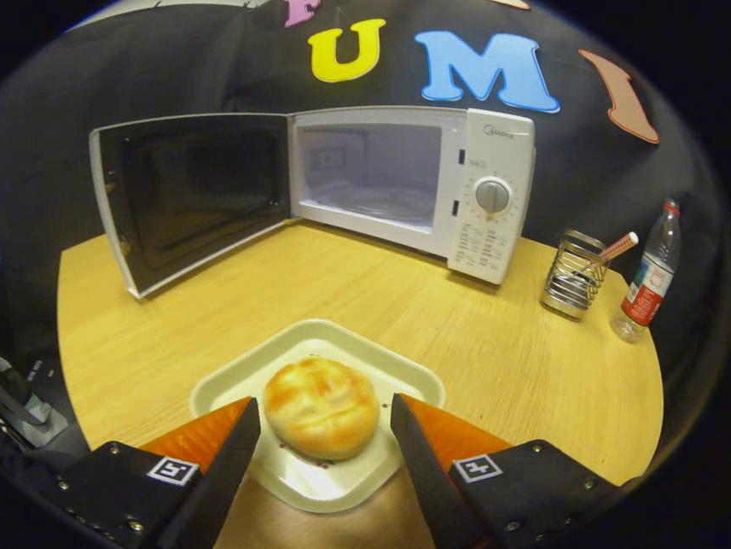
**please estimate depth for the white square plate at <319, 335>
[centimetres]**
About 24.8 centimetres from the camera.

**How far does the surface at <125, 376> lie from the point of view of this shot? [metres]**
It's about 0.172 metres away.

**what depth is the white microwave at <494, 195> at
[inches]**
Approximately 10.8 inches.

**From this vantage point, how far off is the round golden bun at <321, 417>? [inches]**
Approximately 5.0 inches.

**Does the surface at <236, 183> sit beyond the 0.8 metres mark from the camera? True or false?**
false

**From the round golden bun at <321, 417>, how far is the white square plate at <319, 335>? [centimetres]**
I get 12.5 centimetres.

